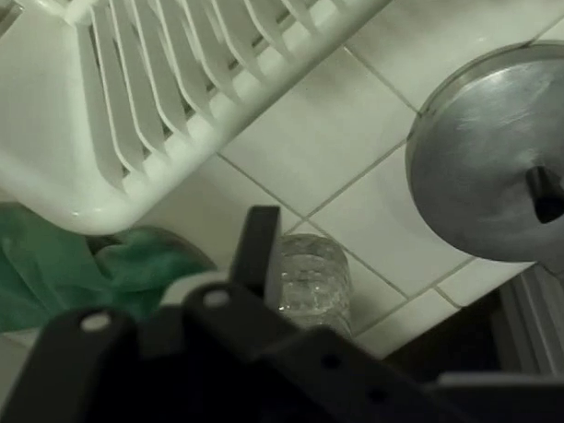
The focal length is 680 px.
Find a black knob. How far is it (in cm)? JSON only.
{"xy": [550, 198], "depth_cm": 37.9}
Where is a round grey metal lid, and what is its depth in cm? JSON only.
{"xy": [534, 150], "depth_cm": 39.9}
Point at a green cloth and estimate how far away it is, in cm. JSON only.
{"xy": [38, 275], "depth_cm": 46.2}
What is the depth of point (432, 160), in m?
0.411
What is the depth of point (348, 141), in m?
0.430
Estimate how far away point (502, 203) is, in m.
0.423
